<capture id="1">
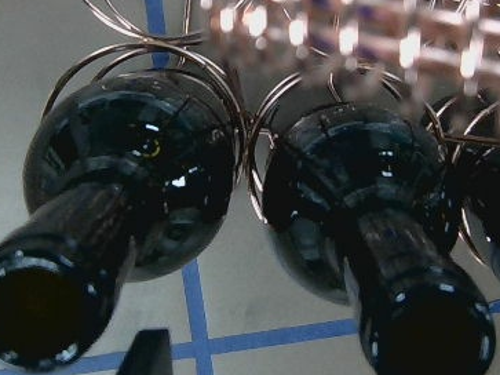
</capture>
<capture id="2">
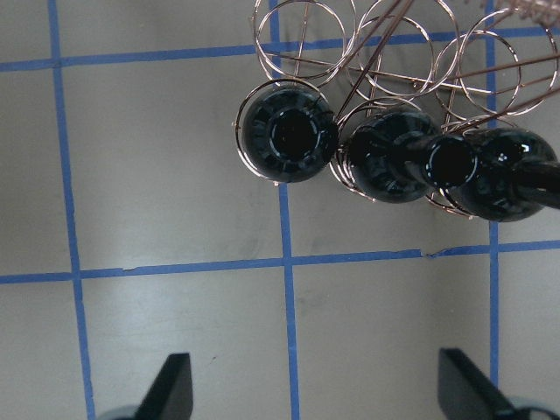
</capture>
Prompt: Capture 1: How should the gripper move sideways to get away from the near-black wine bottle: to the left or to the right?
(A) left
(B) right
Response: (B) right

